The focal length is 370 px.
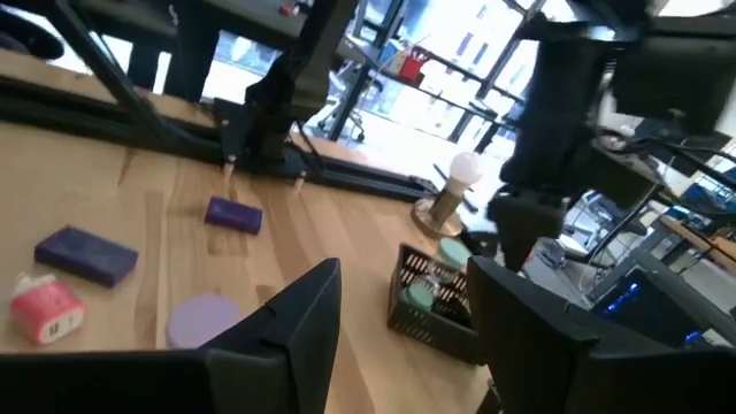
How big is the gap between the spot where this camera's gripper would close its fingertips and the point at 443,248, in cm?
32.6

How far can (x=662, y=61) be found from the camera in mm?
246

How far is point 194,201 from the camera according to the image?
44.5 centimetres

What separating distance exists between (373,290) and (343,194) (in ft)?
0.69

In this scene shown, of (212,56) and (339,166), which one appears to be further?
(212,56)

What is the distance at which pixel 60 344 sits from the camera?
0.849 feet

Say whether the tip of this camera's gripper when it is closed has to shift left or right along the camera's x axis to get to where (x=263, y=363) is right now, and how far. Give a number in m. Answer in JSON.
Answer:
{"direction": "left", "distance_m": 0.025}

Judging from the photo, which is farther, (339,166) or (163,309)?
(339,166)

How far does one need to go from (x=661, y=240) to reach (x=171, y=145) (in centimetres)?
351.0

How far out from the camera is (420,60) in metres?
2.33

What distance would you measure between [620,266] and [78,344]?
10.866 feet

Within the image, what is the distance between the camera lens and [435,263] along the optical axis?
1.400 feet

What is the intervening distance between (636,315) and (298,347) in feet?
10.56

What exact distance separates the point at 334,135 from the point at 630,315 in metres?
2.57

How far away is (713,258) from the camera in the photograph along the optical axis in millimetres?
2570

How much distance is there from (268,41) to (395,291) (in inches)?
25.31

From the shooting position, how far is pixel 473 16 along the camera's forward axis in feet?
11.97

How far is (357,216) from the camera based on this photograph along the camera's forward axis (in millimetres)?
593

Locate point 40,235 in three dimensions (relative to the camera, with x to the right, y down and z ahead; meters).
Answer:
(-0.290, 0.025, 0.317)

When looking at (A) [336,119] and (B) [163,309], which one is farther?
(A) [336,119]

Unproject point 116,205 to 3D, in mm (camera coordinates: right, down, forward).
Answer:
(-270, -1, 383)

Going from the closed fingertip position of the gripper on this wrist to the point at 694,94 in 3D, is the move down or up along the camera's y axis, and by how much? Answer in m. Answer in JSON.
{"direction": "up", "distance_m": 0.091}

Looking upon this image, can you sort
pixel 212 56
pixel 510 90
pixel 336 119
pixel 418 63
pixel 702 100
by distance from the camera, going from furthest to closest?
pixel 510 90 > pixel 336 119 > pixel 418 63 > pixel 212 56 > pixel 702 100

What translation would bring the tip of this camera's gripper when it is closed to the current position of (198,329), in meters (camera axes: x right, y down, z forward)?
(-0.112, 0.052, 0.100)

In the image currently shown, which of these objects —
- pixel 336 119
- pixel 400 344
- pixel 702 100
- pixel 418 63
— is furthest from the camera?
pixel 336 119

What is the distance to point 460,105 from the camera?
2639mm

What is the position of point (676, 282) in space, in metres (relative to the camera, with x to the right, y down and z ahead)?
(1.992, 0.507, 2.432)
